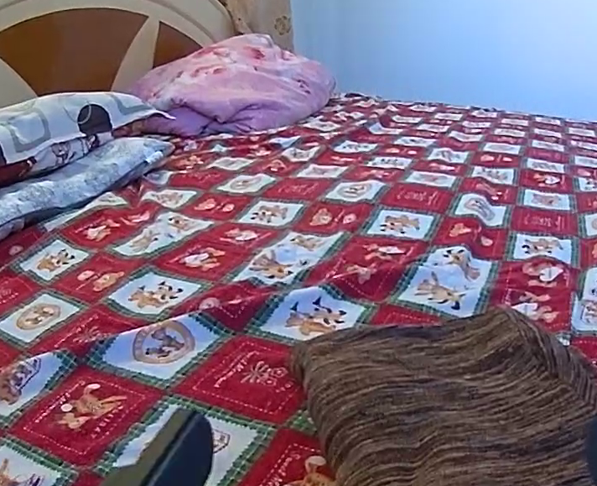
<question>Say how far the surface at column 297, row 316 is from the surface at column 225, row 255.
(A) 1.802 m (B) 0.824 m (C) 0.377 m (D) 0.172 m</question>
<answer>D</answer>
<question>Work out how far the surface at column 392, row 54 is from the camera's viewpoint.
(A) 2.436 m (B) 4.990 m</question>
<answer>A</answer>
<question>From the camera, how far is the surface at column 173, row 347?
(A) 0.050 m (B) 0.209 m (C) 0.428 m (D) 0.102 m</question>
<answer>C</answer>
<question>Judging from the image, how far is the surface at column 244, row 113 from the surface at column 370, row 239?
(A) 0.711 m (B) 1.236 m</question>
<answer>A</answer>
